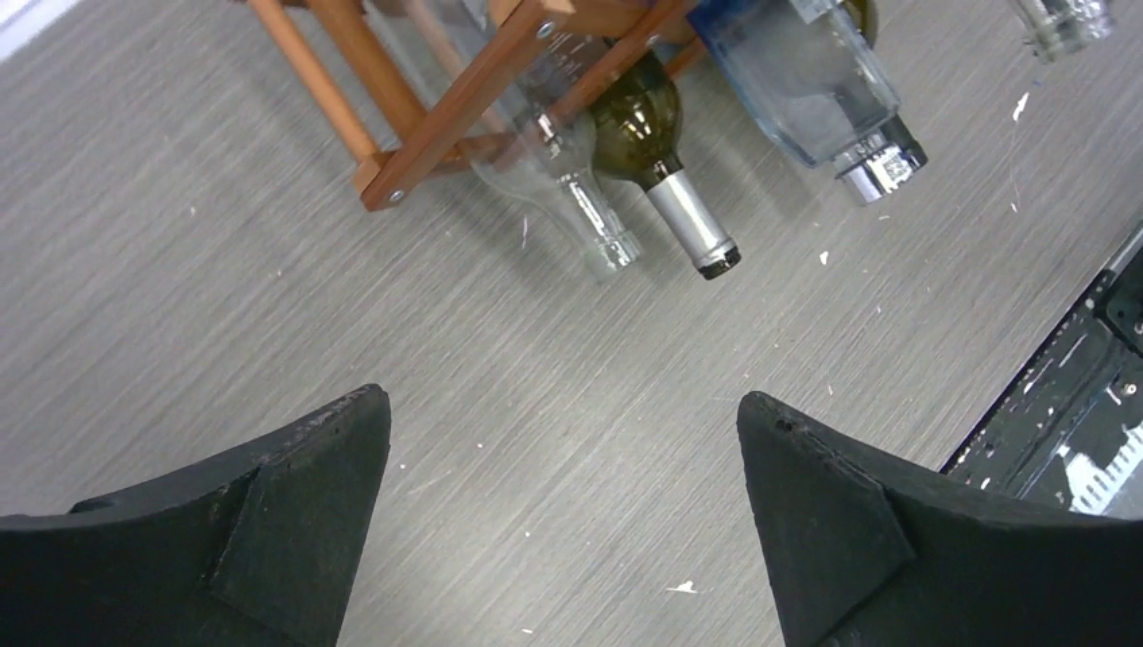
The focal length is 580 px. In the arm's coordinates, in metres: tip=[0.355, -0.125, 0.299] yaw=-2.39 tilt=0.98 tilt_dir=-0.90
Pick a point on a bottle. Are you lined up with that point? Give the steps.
Bottle: at (787, 47)
Where the gripper would land if it went straight down: (520, 389)
Gap right in the picture ≈ 0.126 m
Gap up in the picture ≈ 0.173 m
Picture right, in the arm's axes = (cos(yaw), sin(yaw)) = (cos(-2.39), sin(-2.39)) = (-0.731, -0.683)
Picture up, in the arm's axes = (-sin(yaw), cos(yaw)) = (0.683, -0.731)
Move = gap right · picture right + gap up · picture up = 0.126 · (-0.731, -0.683) + 0.173 · (0.683, -0.731) = (0.026, -0.213) m
New position = tip + move = (0.355, -0.125) + (0.026, -0.213) = (0.381, -0.338) m
Length of the move = √(0.026² + (-0.213)²) = 0.215 m
Lined up (within 0.02 m)? 0.215 ≥ 0.02, so no
